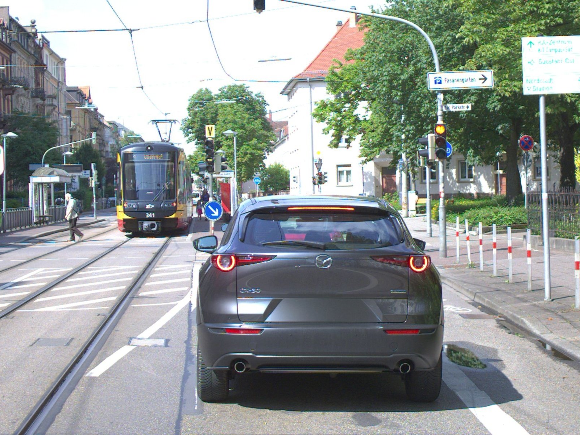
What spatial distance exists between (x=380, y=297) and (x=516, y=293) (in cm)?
1015

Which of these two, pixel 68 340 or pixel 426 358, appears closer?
pixel 426 358

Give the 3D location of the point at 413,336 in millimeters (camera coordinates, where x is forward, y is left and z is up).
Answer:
(8506, -843, -813)

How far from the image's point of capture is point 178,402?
9.31m

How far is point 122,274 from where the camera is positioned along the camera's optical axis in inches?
935

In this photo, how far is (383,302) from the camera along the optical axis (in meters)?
8.51

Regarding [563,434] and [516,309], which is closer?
[563,434]

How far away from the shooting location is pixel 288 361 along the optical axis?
27.5 feet

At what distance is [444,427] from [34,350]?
206 inches

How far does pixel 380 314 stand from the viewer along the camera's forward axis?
27.9ft

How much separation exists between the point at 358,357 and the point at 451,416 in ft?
3.07

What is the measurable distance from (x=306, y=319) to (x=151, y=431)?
4.29ft

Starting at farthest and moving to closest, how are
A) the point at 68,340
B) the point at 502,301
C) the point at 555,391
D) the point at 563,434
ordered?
the point at 502,301 > the point at 68,340 > the point at 555,391 > the point at 563,434

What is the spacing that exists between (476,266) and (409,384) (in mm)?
15351

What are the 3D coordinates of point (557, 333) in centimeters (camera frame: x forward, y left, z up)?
(1404, -302, -130)

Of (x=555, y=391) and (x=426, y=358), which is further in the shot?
(x=555, y=391)

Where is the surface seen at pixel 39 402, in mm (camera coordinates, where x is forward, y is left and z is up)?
(9143, 1843, -1355)

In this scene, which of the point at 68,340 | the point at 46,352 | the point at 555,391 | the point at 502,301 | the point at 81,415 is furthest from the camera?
the point at 502,301

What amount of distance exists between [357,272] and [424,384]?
1.03 metres

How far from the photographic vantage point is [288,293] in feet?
27.8

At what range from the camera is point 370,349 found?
27.6 ft

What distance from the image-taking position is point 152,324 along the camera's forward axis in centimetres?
1463

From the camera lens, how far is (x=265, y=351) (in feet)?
27.7
